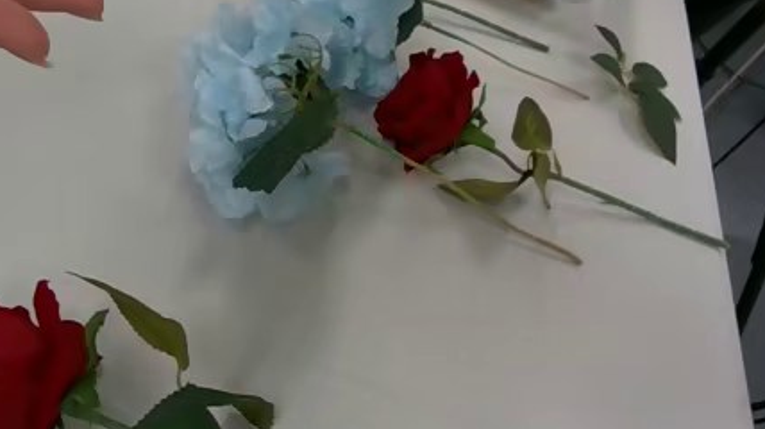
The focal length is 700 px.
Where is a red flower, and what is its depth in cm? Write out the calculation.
Location: (428, 109)
Edge pixels: (398, 151), (462, 58)
Size in pixels = √((462 − 398)² + (151 − 58)²) = 113 px
Actual size ≈ 8.3 cm
Depth = focal length × actual size / size in pixels = 700 × 8.3 / 113 = 51.4 cm
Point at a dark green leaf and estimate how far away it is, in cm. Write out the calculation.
Location: (315, 122)
Edge pixels: (277, 133), (301, 157)
Size in pixels = √((301 − 277)² + (157 − 133)²) = 34 px
Actual size ≈ 2.0 cm
Depth = focal length × actual size / size in pixels = 700 × 2.0 / 34 = 41.2 cm
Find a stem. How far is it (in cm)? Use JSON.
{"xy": [567, 90], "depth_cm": 65.6}
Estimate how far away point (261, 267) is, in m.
0.451
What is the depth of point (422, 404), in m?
0.419
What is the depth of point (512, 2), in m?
0.727
